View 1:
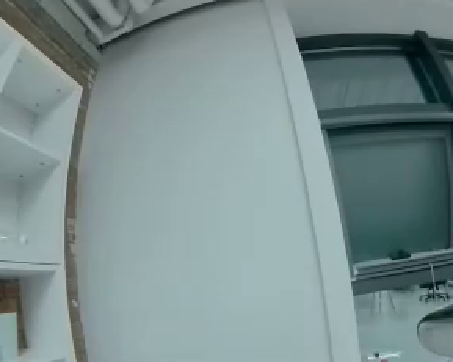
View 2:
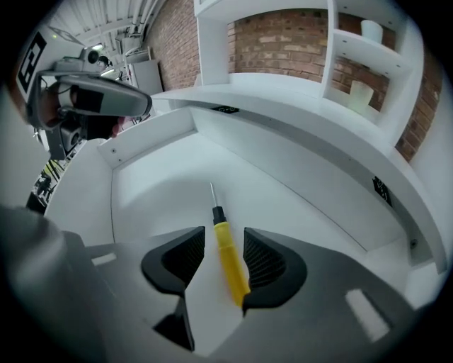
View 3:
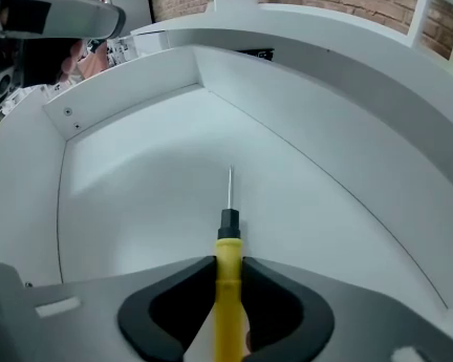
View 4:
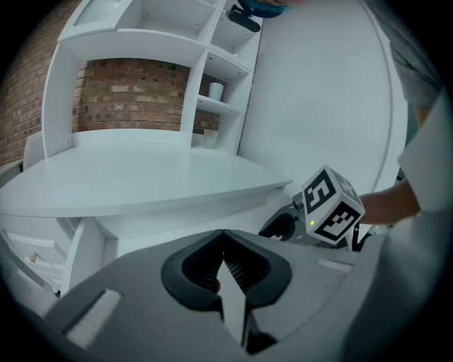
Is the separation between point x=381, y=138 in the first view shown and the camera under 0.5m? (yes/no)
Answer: No.
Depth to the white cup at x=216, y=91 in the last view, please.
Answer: 0.491m.
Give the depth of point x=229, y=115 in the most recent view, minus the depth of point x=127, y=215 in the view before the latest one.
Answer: 0.492m.
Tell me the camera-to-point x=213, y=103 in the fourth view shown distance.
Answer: 0.459m.
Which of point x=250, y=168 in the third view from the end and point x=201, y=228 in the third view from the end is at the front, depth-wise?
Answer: Point x=201, y=228 in the third view from the end.
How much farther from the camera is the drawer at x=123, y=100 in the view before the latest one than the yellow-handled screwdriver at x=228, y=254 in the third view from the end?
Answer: 0.146m.
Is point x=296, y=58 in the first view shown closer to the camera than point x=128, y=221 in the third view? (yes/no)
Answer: No.
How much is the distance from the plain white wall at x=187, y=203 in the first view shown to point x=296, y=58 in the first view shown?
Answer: 0.808m.
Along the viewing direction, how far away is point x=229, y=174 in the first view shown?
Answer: 0.937m.
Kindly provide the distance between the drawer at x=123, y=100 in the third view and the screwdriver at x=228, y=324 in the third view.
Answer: 0.357m.
